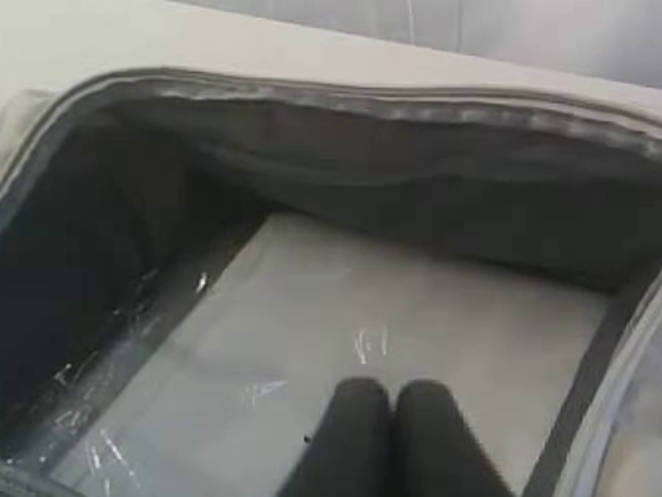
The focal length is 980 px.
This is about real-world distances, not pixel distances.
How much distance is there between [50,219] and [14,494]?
152mm

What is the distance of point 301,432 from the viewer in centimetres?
44.2

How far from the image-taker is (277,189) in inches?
19.78

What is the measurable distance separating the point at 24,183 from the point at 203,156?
3.39 inches

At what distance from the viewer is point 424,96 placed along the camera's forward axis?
43.2cm

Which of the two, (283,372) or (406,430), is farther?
(283,372)

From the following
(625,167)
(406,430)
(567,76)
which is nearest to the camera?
(406,430)

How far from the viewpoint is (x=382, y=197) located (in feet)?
1.55

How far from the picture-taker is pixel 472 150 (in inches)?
17.10

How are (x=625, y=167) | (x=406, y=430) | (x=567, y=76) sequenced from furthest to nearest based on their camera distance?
(x=567, y=76), (x=625, y=167), (x=406, y=430)

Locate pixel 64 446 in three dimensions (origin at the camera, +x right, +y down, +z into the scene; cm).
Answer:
(-12.0, 8.9, 45.7)

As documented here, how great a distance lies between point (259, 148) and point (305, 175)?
1.02 inches

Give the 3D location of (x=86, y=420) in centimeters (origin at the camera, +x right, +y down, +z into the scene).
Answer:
(-11.3, 7.9, 46.7)

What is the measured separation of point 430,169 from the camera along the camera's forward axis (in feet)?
1.48

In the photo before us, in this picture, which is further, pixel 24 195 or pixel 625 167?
pixel 24 195

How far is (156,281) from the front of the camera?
1.733 feet

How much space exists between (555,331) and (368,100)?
0.14m

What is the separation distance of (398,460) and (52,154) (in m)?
0.41

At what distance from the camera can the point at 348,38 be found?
2.702ft

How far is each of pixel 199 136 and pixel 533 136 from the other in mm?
166

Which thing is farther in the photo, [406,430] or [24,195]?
[24,195]

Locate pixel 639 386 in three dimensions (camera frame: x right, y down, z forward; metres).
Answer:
(0.093, 0.042, 0.295)

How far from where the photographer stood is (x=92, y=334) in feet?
1.64
